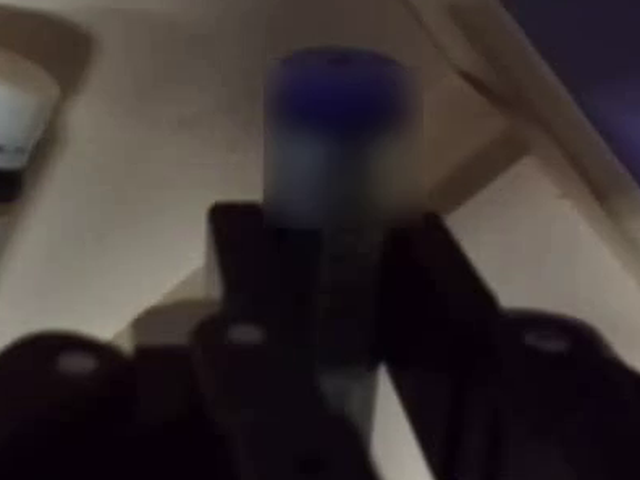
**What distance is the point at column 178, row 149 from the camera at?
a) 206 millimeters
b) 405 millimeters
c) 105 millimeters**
a

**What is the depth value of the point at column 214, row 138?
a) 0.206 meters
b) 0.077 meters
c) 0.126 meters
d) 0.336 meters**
a

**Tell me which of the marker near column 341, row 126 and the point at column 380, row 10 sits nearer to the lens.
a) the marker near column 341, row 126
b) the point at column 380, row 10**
a

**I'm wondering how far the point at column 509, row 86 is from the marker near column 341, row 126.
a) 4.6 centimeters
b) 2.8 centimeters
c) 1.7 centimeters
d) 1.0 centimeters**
a

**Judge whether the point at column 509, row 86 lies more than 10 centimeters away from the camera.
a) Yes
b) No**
a

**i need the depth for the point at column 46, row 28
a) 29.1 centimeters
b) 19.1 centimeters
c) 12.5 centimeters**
b

